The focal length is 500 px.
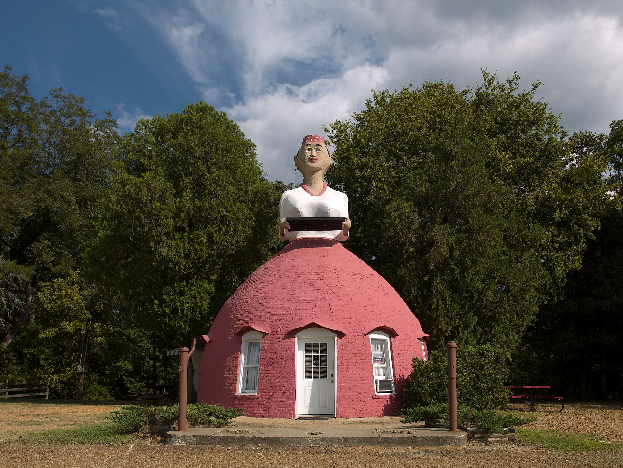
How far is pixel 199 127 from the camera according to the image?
1977 centimetres

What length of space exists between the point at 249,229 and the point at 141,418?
993cm

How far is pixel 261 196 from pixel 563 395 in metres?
23.2

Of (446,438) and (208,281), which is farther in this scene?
(208,281)

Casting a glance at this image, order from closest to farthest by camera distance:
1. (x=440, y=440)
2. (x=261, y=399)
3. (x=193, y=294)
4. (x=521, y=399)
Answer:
(x=440, y=440) < (x=261, y=399) < (x=193, y=294) < (x=521, y=399)

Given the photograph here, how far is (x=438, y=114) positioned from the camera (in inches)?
947

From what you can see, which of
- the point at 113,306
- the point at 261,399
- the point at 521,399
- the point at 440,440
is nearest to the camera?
the point at 440,440

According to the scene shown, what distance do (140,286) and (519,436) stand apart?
13.7m

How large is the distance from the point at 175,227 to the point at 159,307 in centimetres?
295

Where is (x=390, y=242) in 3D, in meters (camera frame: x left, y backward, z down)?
(-3.45, -21.80, 0.35)

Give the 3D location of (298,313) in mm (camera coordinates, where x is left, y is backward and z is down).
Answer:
(339, -13367, 2125)

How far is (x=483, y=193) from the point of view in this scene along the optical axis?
757 inches

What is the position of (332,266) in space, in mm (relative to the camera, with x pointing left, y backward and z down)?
(-606, -14602, 956)

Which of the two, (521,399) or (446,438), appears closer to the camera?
(446,438)

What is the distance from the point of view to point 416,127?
76.7 ft

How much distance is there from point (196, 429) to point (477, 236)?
12.8 meters

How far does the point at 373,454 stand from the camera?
858 cm

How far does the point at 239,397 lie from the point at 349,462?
5.82 meters

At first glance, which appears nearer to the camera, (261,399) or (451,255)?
(261,399)

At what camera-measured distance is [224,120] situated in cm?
2109

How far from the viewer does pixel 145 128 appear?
20594mm

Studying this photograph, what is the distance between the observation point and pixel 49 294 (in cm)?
2528

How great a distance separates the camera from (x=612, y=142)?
2659cm
